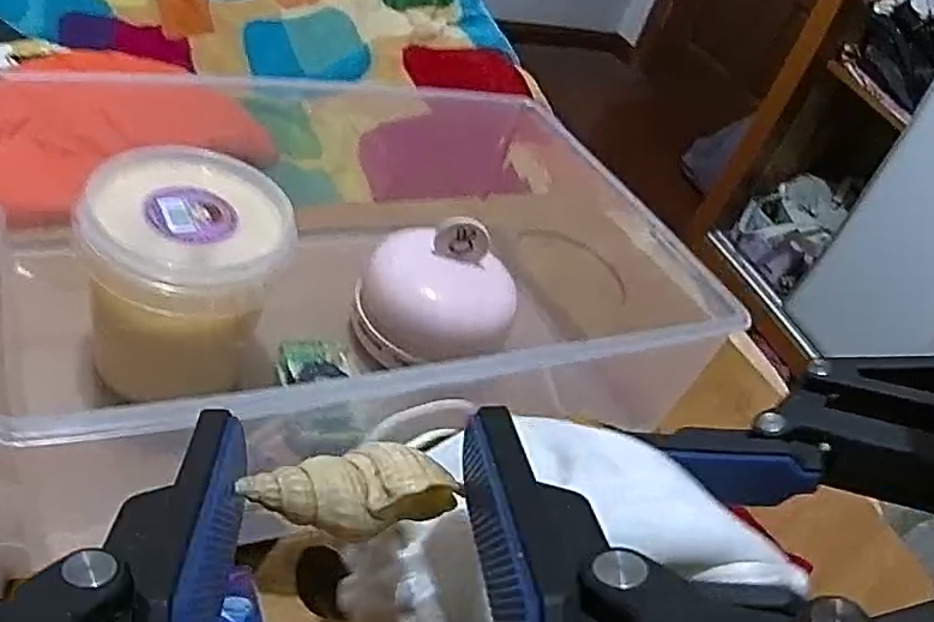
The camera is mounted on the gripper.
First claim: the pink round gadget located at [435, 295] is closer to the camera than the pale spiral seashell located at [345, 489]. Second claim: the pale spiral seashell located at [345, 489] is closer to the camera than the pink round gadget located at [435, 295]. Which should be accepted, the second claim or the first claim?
the second claim
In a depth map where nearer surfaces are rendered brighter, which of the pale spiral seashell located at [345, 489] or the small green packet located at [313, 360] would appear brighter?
the pale spiral seashell
